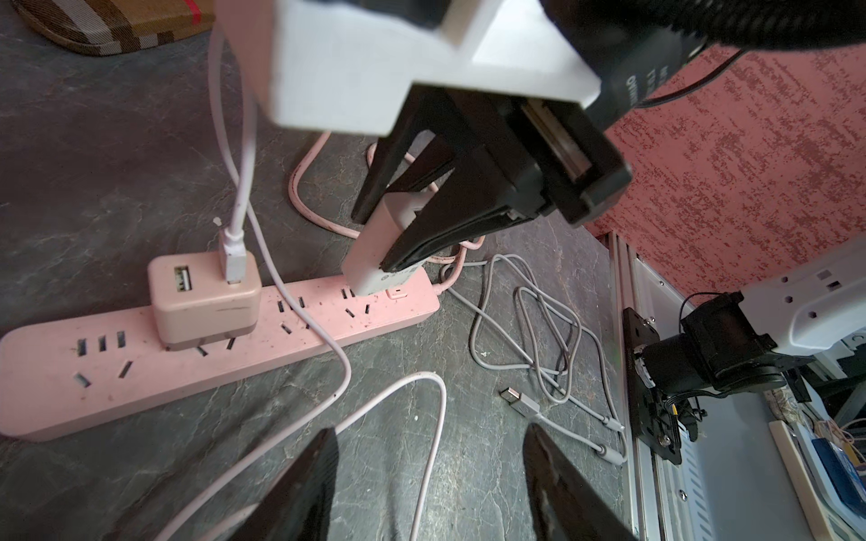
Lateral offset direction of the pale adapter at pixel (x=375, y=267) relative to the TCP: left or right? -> left
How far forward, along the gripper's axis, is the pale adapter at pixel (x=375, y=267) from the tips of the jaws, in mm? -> 83 mm
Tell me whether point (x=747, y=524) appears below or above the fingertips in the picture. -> below
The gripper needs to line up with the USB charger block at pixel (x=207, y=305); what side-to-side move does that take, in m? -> left: 0.096 m
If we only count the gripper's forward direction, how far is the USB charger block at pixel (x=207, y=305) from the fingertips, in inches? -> 1.9 in
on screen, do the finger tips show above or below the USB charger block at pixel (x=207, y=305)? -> below
